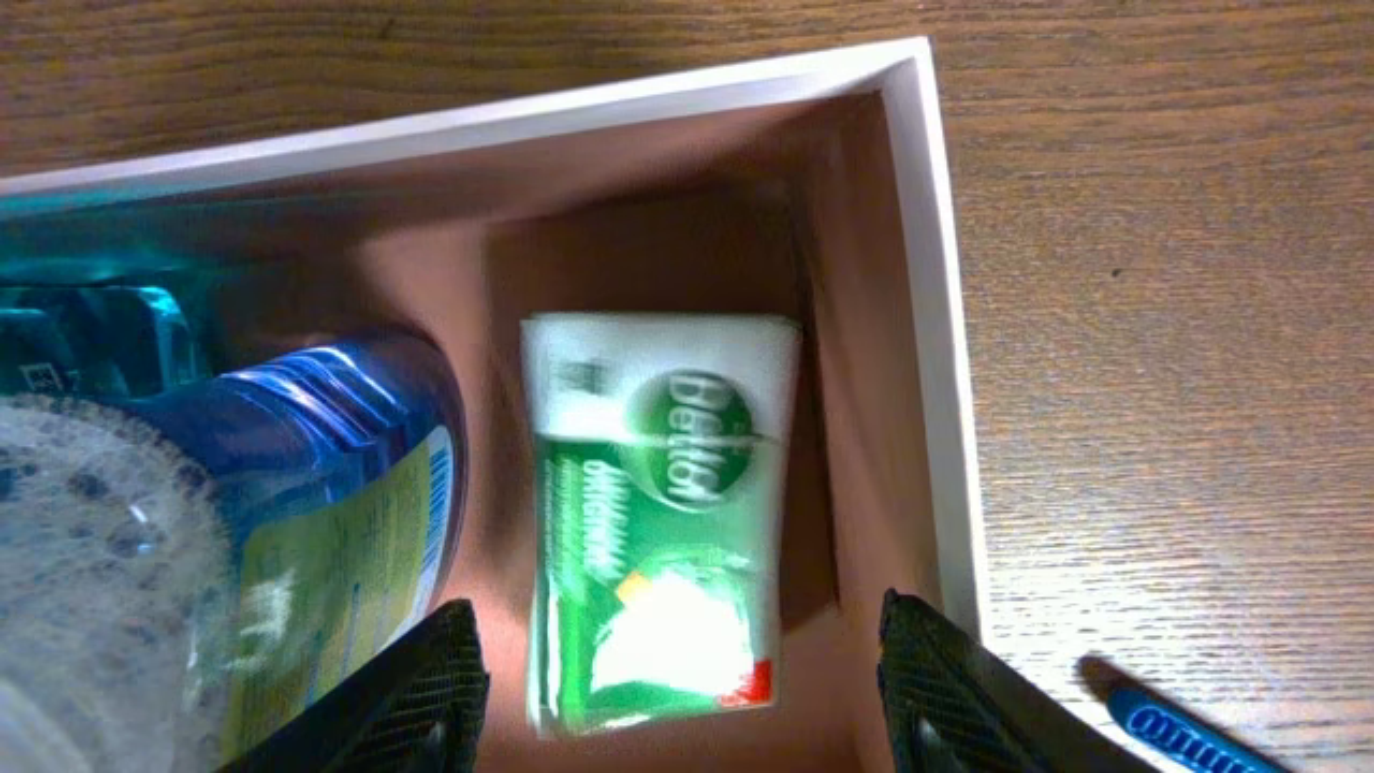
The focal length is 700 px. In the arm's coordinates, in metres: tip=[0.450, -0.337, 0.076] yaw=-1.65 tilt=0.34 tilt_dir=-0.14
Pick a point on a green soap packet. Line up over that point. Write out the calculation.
Green soap packet: at (660, 389)
Where the gripper would land: (679, 521)
Error right in the image ~ -0.004 m
Error up in the image ~ 0.027 m
Image right, in the arm's axes = (cos(yaw), sin(yaw)) = (cos(-1.65), sin(-1.65)) = (-0.079, -0.997)
Image up, in the arm's axes = (-sin(yaw), cos(yaw)) = (0.997, -0.079)
Move = error right * image right + error up * image up = -0.004 * (-0.079, -0.997) + 0.027 * (0.997, -0.079) = (0.027, 0.002) m
Goal = tip + move = (0.450, -0.337) + (0.027, 0.002) = (0.477, -0.335) m
Length of the move = sqrt(0.027**2 + 0.002**2) = 0.027 m
Lined up before moving (within 0.02 m)? 0.027 >= 0.02, so no
